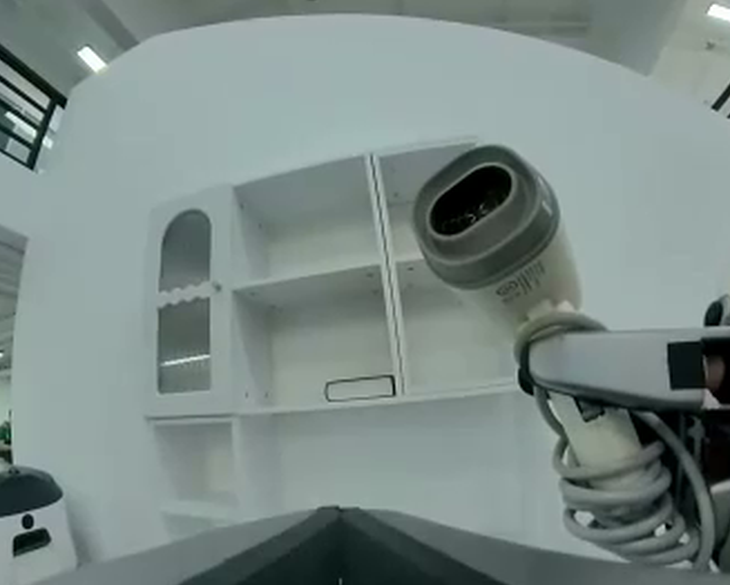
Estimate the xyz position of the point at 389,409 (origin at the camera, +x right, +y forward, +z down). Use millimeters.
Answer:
(73, 914, 330)

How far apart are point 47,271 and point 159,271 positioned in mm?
1221

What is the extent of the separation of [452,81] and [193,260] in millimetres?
1158

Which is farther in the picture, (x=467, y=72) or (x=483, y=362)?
(x=467, y=72)

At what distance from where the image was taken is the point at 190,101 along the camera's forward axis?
4.929ft

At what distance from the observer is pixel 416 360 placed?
0.95m

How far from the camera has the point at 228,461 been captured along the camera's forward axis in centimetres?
94.6

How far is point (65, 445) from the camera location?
3.546ft

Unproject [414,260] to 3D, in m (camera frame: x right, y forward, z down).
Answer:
(0.116, 0.801, -0.077)

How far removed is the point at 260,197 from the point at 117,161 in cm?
116.5

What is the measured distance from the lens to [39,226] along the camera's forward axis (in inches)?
61.14

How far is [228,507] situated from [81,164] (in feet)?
6.86

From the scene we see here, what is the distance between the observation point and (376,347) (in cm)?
97.8

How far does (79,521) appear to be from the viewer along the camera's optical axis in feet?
3.17

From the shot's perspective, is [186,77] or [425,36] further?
[186,77]

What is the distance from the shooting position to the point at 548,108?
1135 millimetres

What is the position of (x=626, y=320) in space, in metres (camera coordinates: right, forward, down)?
(0.767, 0.869, 0.059)

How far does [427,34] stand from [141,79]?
5.533ft

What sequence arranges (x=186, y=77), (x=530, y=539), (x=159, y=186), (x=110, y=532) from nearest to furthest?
(x=530, y=539) → (x=110, y=532) → (x=159, y=186) → (x=186, y=77)

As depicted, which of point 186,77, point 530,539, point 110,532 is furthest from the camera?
point 186,77

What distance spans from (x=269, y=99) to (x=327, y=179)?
2.366 feet

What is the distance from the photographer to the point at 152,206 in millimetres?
1325

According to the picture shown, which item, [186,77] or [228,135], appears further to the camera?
[186,77]
